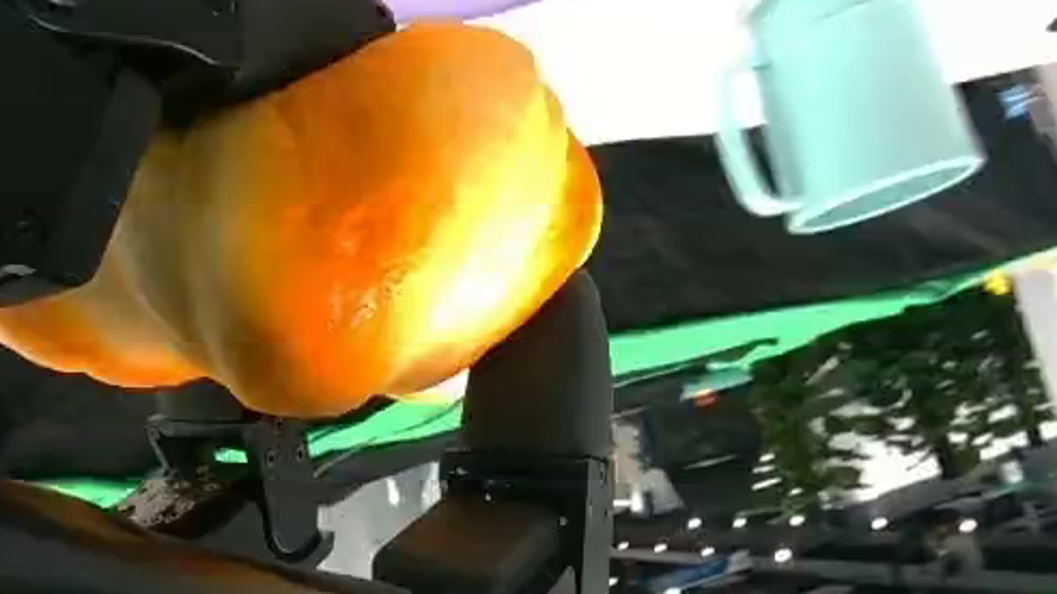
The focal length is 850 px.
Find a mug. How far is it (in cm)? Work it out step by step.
Position in the image: (849, 89)
Endpoints: (717, 153), (936, 52)
Size in pixels = √((936 − 717)² + (153 − 52)²) = 241 px
Real size ≈ 9.5 cm
Depth = focal length × real size ÷ size in pixels = 850 × 9.5 ÷ 241 = 33.5 cm
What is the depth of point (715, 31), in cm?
37.5
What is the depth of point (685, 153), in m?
0.837
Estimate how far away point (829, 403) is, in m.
3.892
